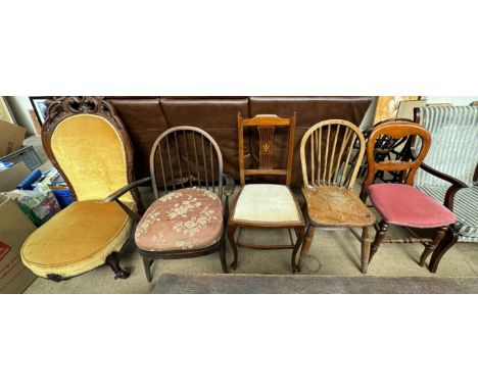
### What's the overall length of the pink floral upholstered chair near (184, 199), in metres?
0.968 m

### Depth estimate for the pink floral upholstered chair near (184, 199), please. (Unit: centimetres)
146.2 cm

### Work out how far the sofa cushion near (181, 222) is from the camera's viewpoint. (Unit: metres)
1.310 m

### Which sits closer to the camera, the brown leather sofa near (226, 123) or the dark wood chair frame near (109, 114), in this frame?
The dark wood chair frame

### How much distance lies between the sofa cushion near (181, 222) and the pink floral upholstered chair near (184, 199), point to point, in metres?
0.194 m

